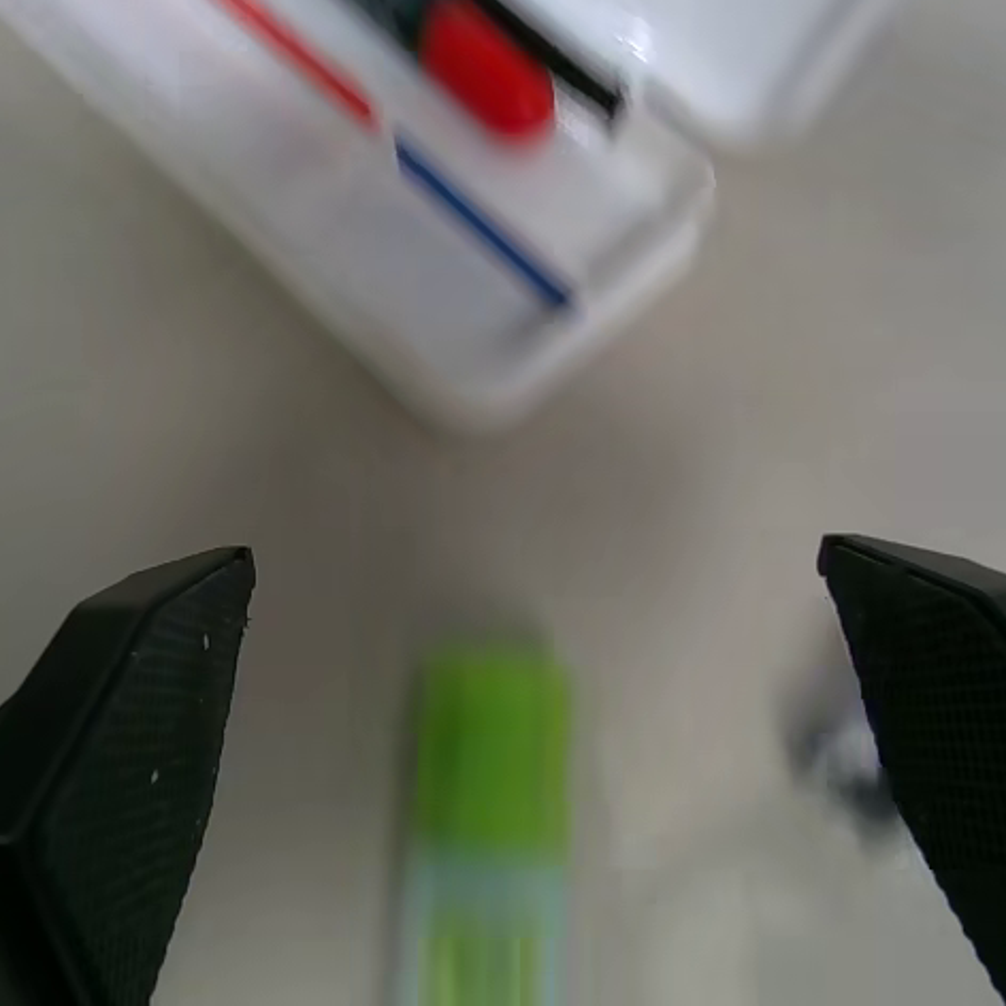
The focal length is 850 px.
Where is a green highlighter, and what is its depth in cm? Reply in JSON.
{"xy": [489, 813], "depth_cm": 14.5}
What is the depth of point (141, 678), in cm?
6.9
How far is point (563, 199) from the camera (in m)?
0.198
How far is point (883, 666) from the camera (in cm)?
8.7
